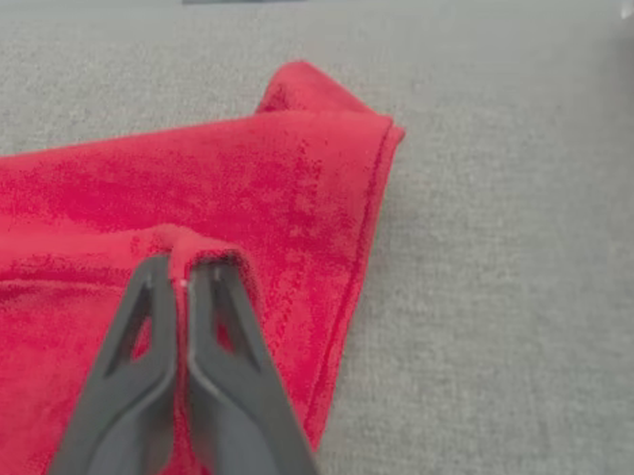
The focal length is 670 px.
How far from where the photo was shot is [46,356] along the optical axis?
0.456ft

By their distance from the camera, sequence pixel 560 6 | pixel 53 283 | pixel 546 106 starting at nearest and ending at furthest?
pixel 53 283 → pixel 546 106 → pixel 560 6

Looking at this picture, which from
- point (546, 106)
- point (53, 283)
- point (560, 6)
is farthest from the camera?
point (560, 6)

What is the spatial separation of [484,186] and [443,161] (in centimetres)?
1.5

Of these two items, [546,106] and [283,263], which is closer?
[283,263]

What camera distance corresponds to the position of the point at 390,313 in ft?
0.581

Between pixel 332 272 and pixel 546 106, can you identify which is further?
pixel 546 106

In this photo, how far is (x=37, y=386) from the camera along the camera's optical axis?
136 mm

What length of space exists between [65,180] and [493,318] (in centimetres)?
11.3

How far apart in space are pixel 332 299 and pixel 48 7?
1.898 ft

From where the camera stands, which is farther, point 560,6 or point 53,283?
point 560,6

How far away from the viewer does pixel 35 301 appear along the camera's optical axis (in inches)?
5.76

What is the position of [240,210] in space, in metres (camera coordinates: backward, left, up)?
(-0.165, 0.019, 0.006)

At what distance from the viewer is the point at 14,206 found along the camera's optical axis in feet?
0.567

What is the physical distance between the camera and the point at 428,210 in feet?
0.669

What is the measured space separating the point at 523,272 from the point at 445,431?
0.170ft

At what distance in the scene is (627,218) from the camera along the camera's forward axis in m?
0.203

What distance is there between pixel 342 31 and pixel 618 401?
191 mm

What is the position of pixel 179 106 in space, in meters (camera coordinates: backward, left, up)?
(-0.248, 0.052, 0.050)

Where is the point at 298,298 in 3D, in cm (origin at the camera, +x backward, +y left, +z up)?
(-16.2, 0.5, -1.4)

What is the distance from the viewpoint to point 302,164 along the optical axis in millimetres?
162

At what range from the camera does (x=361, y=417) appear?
158 mm

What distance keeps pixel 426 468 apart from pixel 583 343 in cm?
5.0
